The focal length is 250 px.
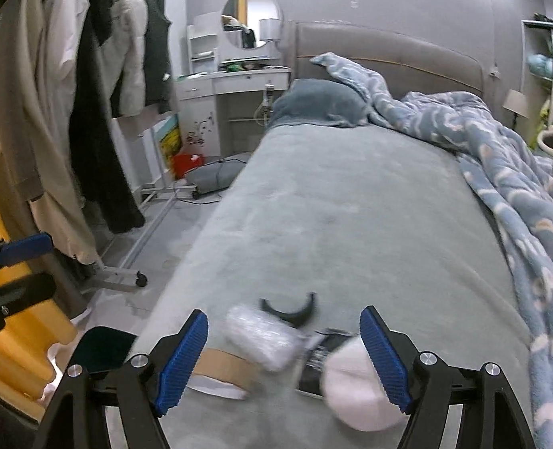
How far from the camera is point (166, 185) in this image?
1.38 m

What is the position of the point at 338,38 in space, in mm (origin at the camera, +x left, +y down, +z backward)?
(-391, -1237, -1233)

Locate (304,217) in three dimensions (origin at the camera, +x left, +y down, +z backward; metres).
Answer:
(-0.040, -0.010, -0.346)

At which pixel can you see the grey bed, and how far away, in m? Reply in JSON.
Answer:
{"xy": [356, 223], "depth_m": 0.326}

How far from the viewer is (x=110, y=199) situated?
1.867ft

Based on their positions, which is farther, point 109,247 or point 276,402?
point 109,247

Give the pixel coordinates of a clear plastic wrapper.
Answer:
(262,339)

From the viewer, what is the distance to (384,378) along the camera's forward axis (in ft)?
0.23

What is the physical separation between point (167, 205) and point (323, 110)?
898mm

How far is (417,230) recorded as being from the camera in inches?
12.10

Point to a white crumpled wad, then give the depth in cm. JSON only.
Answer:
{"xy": [358, 389], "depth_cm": 10.8}

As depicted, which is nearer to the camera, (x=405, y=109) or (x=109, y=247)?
(x=405, y=109)

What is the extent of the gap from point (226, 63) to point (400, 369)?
6.269 ft

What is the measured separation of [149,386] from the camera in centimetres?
5.8

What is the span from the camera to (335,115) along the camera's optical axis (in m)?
0.87

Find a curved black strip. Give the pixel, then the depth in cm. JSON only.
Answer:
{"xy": [303, 316], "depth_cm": 19.4}

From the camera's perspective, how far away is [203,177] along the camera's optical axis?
134.9cm

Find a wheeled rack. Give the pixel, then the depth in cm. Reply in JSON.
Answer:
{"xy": [121, 270], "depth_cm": 79.6}

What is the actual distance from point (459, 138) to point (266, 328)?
787 millimetres

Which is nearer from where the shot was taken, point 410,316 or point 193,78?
point 410,316

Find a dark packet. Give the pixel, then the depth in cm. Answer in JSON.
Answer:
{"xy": [320, 353], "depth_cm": 15.9}

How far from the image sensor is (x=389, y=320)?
0.20 m

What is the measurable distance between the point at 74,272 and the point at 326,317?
1007mm
